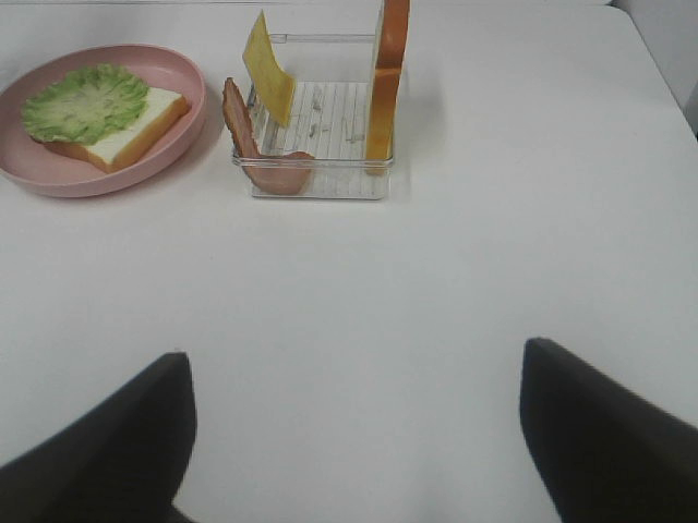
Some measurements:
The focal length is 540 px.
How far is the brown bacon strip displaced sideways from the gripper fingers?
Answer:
left 5.5 cm
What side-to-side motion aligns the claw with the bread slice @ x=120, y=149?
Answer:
left 19.2 cm
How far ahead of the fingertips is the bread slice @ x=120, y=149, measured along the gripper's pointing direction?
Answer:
around 38.0 cm
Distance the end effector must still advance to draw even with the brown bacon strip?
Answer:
around 34.9 cm
